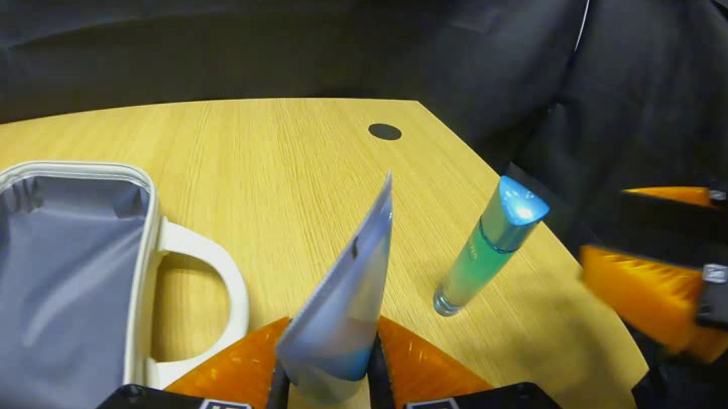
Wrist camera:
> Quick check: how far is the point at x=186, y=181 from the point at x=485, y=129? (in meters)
About 0.625 meters.
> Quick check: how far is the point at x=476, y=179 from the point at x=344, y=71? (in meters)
About 0.298 meters.
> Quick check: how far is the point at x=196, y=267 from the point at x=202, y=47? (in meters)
About 0.376 meters.
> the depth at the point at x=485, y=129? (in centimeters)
Roughly 68.2 centimeters.
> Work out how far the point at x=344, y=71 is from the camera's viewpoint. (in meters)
I'd estimate 0.500 meters.
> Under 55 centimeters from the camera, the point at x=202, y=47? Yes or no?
Yes.
